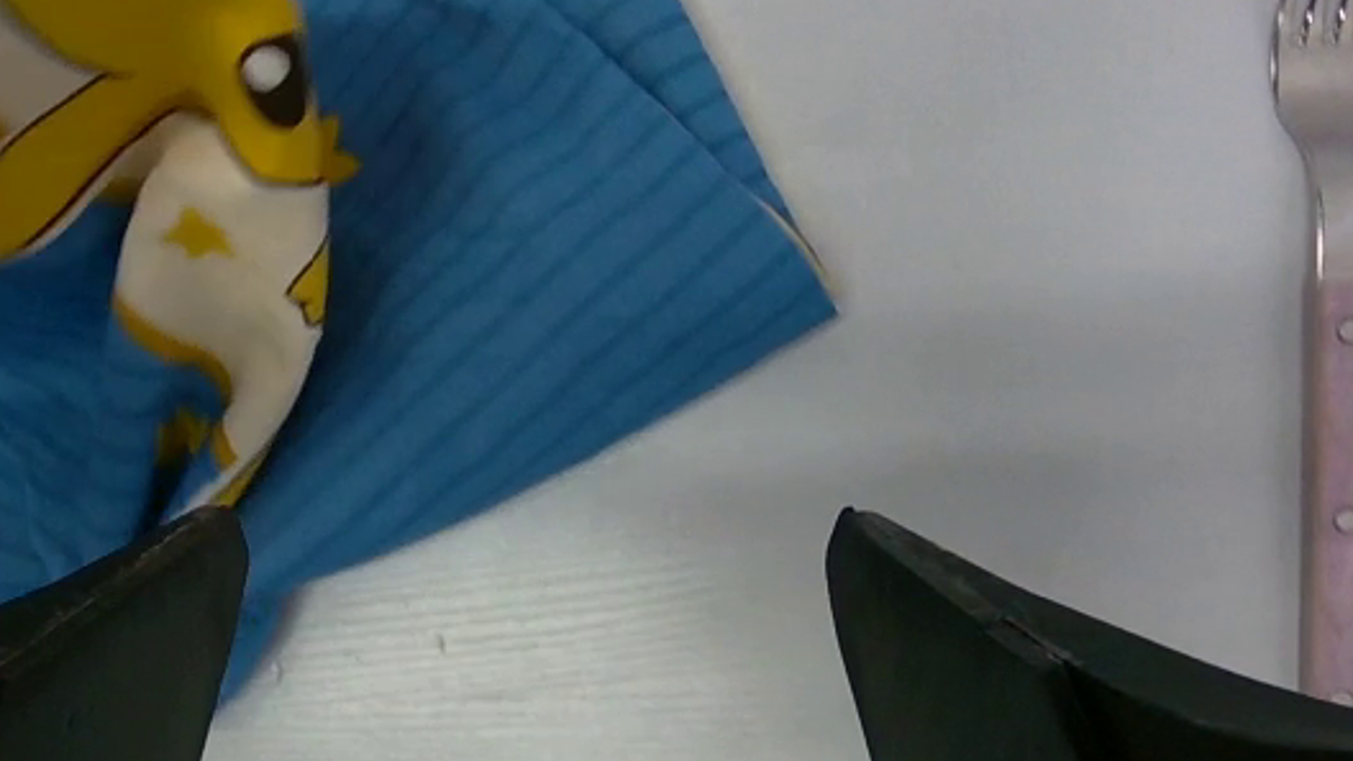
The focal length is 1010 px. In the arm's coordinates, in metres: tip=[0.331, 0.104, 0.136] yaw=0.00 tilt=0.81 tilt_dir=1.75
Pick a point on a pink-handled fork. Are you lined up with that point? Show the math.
Pink-handled fork: pixel (1318, 290)
Spot straight below the gripper: (617, 440)
Error right in the image ≈ 0.169 m
Error up in the image ≈ 0.038 m
Image right, in the arm's axes = (cos(yaw), sin(yaw)) = (cos(0.00), sin(0.00)) = (1.000, 0.000)
Image up, in the arm's axes = (-sin(yaw), cos(yaw)) = (0.000, 1.000)
Move = error right × image right + error up × image up = 0.169 × (1.000, 0.000) + 0.038 × (0.000, 1.000) = (0.169, 0.038) m
Target = tip + move = (0.331, 0.104) + (0.169, 0.038) = (0.500, 0.142) m
Length of the move = √(0.169² + 0.038²) = 0.173 m
Lined up (within 0.02 m)? 0.173 ≥ 0.02, so no
